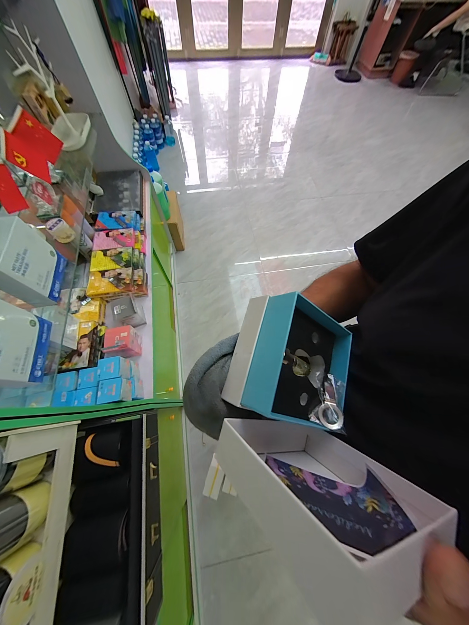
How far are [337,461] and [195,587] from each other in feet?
4.215

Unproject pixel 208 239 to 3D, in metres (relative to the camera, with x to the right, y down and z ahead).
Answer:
(-0.229, -0.632, 1.713)

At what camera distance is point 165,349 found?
150.8 cm

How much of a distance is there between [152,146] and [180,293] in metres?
1.484

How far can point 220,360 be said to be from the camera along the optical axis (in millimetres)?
210

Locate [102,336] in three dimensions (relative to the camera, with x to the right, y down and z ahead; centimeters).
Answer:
(-48.7, 8.7, 73.1)

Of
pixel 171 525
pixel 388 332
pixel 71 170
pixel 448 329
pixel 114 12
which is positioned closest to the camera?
pixel 448 329

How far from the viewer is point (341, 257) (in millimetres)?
1638

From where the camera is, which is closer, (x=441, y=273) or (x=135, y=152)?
(x=441, y=273)

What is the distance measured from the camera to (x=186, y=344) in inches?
53.15

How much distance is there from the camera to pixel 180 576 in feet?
2.815

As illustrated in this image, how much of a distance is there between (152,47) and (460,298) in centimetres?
282.7

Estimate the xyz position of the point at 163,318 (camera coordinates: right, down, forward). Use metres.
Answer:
(-0.547, 0.047, 1.532)

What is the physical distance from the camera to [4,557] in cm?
26.3

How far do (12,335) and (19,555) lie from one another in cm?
33.2

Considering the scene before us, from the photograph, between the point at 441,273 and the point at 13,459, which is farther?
the point at 13,459

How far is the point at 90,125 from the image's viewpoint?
788mm

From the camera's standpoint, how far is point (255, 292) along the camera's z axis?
159.1cm

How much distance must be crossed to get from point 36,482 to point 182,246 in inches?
60.37

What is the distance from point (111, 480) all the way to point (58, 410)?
191 mm

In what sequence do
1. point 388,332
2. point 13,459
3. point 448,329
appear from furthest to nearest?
point 13,459, point 388,332, point 448,329

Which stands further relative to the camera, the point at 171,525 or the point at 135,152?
the point at 135,152

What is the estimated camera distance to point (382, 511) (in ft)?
0.442
